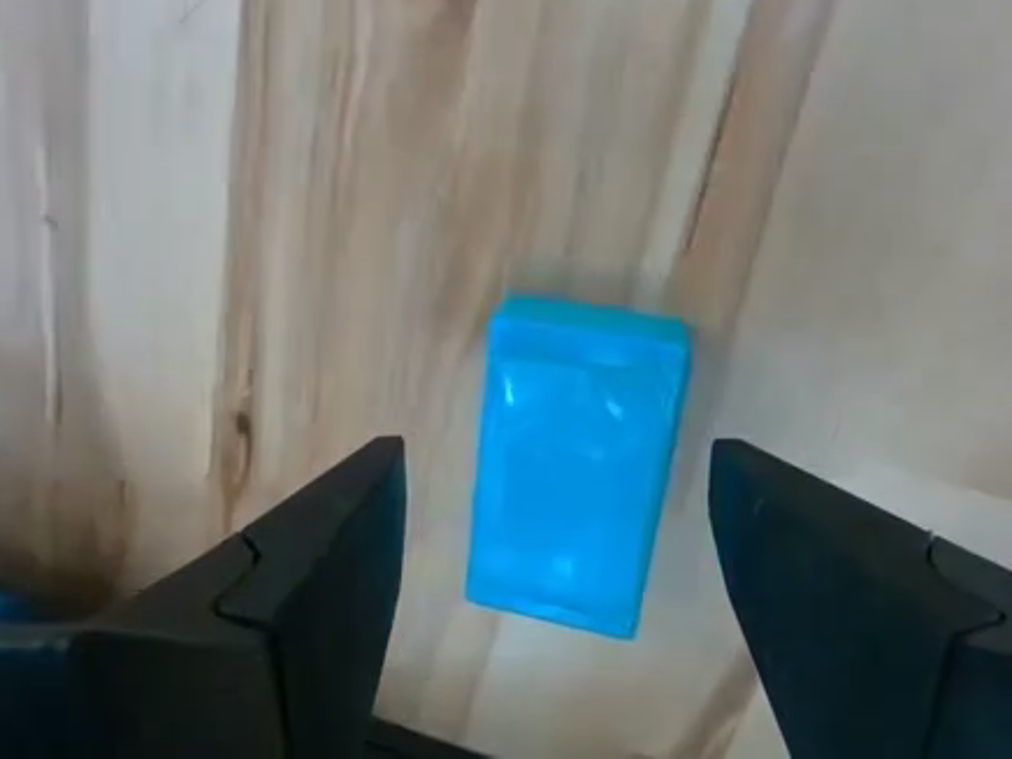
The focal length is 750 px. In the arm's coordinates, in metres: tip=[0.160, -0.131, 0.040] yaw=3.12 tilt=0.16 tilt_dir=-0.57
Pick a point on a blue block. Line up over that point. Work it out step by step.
Blue block: pixel (586, 363)
Where the gripper would land: (559, 402)
Offset right in the image ≈ 0.004 m
Offset up in the image ≈ 0.008 m
Image right, in the arm's axes = (cos(yaw), sin(yaw)) = (cos(3.12), sin(3.12)) = (-1.000, 0.022)
Image up, in the arm's axes = (-sin(yaw), cos(yaw)) = (-0.022, -1.000)
Move = offset right * image right + offset up * image up = 0.004 * (-1.000, 0.022) + 0.008 * (-0.022, -1.000) = (-0.004, -0.008) m
Goal = tip + move = (0.160, -0.131) + (-0.004, -0.008) = (0.156, -0.139) m
Length of the move = sqrt((-0.004)^2 + (-0.008)^2) = 0.009 m
Lined up already (within 0.02 m)? 0.009 < 0.02, so yes
